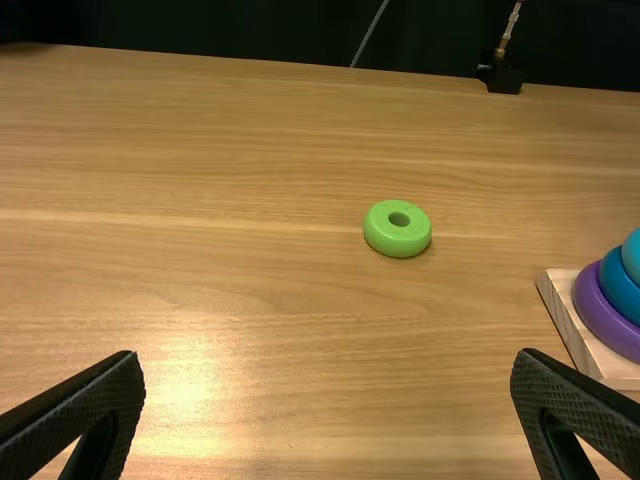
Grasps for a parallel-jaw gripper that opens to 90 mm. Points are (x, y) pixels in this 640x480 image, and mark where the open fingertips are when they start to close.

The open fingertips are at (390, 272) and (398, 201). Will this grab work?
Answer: Yes

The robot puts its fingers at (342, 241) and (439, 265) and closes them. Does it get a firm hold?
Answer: No

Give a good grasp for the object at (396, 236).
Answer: [[350, 221], [441, 247]]

